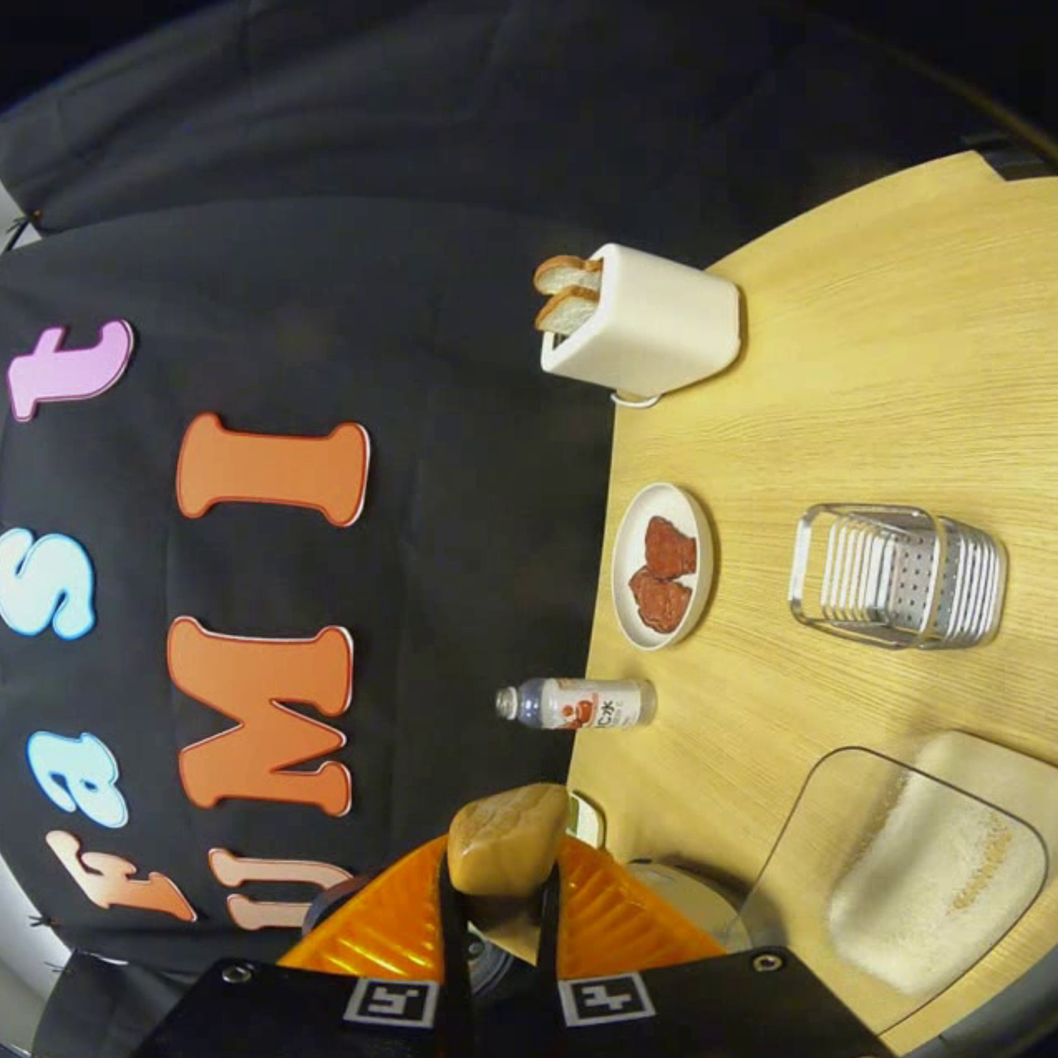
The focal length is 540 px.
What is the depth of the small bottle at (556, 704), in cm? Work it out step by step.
Physical size ≈ 18.4 cm
Edges: (496, 704), (655, 704)
Size in pixels = 655 - 496 = 159 px
Distance from the camera = focal length · physical size / size in pixels = 540 · 18.4 / 159 = 62.5 cm
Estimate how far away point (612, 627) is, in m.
0.759
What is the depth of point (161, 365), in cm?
63.5
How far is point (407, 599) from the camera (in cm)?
77.4
